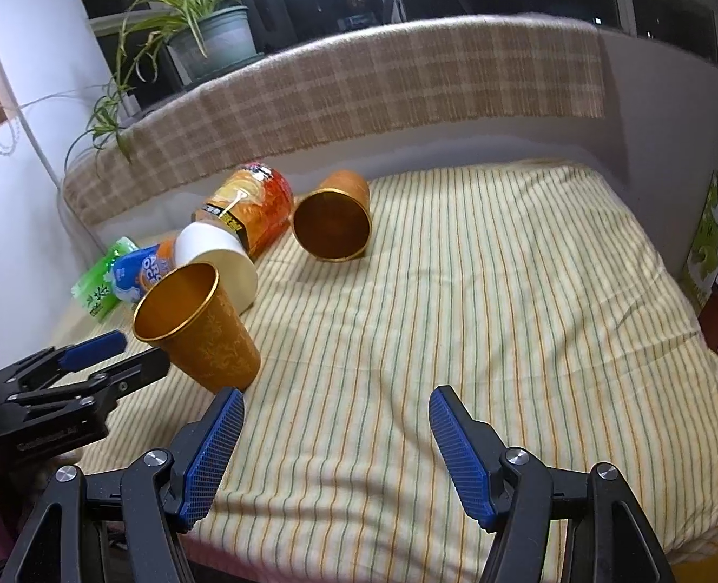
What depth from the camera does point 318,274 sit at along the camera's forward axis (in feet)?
1.01

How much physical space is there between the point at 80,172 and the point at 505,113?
702mm

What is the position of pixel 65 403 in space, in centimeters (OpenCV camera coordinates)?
(-13.0, 4.9, 9.8)

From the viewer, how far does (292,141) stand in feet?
1.31

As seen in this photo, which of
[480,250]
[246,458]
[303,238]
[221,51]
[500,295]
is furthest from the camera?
[221,51]

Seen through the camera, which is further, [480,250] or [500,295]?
[480,250]

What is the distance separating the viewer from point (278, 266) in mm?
331

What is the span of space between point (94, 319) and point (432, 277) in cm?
44.8

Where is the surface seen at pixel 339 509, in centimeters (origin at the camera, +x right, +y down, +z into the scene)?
(-0.9, 11.7, 15.1)

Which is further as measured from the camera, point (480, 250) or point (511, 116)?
point (511, 116)

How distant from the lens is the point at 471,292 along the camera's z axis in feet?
0.80

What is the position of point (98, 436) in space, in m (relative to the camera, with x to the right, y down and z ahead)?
(-0.113, 0.063, 0.102)

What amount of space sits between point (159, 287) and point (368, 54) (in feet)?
1.08

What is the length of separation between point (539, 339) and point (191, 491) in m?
0.21

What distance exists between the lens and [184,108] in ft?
1.20

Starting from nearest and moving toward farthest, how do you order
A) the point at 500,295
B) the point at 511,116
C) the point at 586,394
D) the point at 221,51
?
the point at 586,394, the point at 500,295, the point at 511,116, the point at 221,51

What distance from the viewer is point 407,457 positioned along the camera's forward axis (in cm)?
17.0

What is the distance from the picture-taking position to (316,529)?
0.485ft

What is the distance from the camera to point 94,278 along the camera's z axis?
13.28 inches

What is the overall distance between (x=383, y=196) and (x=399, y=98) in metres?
0.12

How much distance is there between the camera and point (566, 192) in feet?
0.96

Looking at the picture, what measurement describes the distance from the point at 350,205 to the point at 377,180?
4.85 inches

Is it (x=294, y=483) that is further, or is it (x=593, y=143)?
(x=593, y=143)
